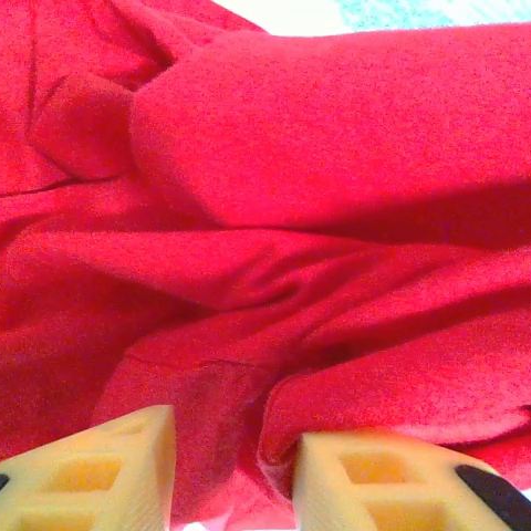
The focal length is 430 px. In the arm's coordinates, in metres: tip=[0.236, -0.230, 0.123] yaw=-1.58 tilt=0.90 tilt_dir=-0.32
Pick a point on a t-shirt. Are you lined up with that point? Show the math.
T-shirt: pixel (306, 165)
Where the gripper would land, going straight down: (231, 423)
Gap right in the image ≈ 0.016 m
Gap up in the image ≈ 0.062 m
Image right, in the arm's axes = (cos(yaw), sin(yaw)) = (cos(-1.58), sin(-1.58)) = (-0.009, -1.000)
Image up, in the arm's axes = (-sin(yaw), cos(yaw)) = (1.000, -0.009)
Move = gap right × image right + gap up × image up = 0.016 × (-0.009, -1.000) + 0.062 × (1.000, -0.009) = (0.062, -0.017) m
Goal = tip + move = (0.236, -0.230) + (0.062, -0.017) = (0.298, -0.247) m
Length of the move = √(0.062² + (-0.017)²) = 0.064 m
Lined up (within 0.02 m)? 0.064 ≥ 0.02, so no
